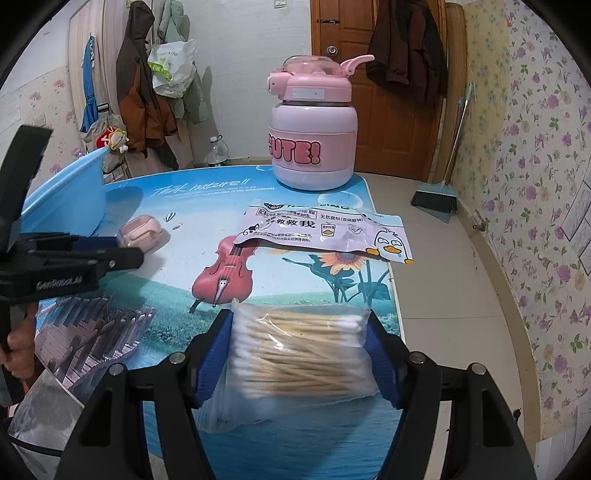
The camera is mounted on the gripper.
**How much farther off is the spot at pixel [157, 169] than the bench at pixel [166, 314]?**
Taking the bench at pixel [166, 314] as the reference, the spot at pixel [157, 169] is farther away by 107.6cm.

**Checking: how far is the printed snack packet at pixel [321, 233] from my camera right now?**
The distance between the lens and the printed snack packet at pixel [321, 233] is 18.1cm.

**For the spot at pixel [226, 174] and the spot at pixel [401, 207], which is farther from the camera?**
Checking the spot at pixel [226, 174] against the spot at pixel [401, 207], the farther from the camera turns out to be the spot at pixel [401, 207].

**Measure how far the printed snack packet at pixel [321, 233] and the bench at pixel [166, 314] are from each other.**
The Euclidean distance from the printed snack packet at pixel [321, 233] to the bench at pixel [166, 314] measures 13.4cm.

